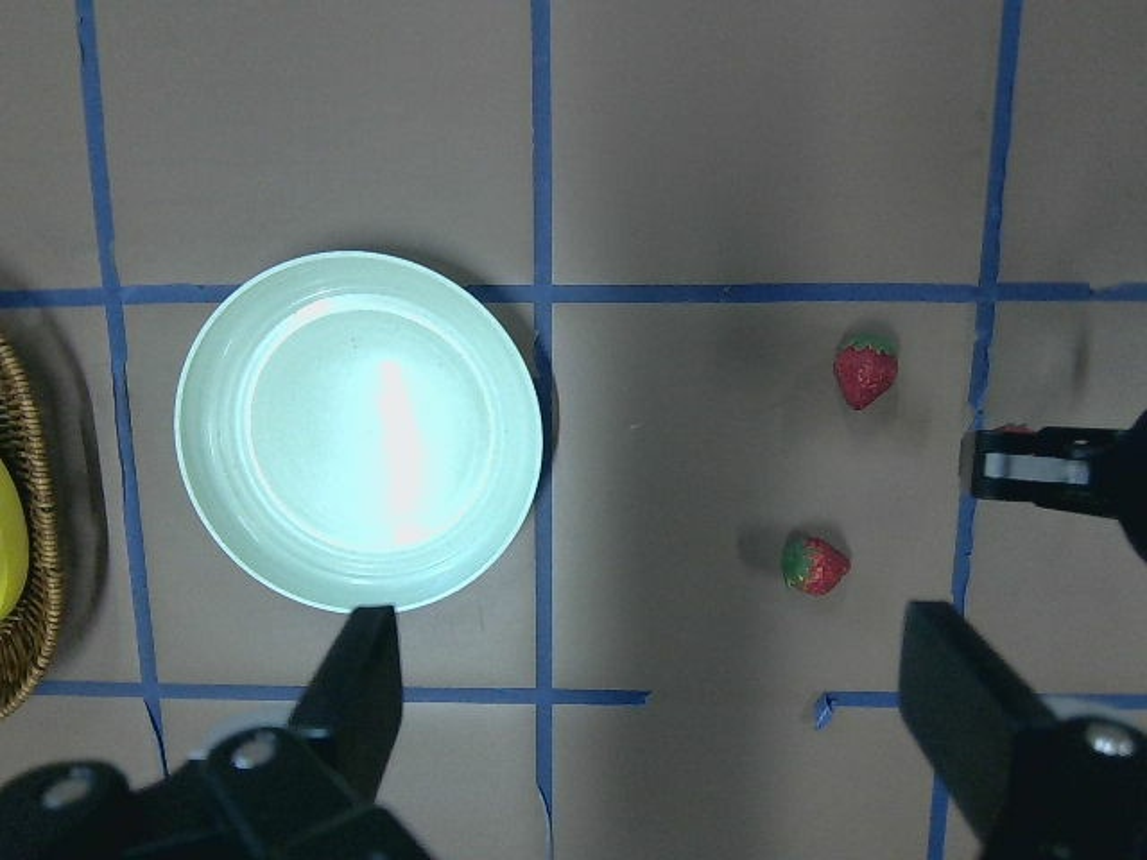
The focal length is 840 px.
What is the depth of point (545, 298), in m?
0.455
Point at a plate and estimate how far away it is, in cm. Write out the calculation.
Position in the image: (361, 421)
Opposite edges: (176, 430), (540, 430)
Apparent span = 540 − 176 = 364 px
Actual span ≈ 19.6 cm
Distance = focal length × actual span ÷ apparent span = 840 × 19.6 ÷ 364 = 45.2 cm
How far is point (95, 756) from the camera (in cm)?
51.6
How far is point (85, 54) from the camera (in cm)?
43.8
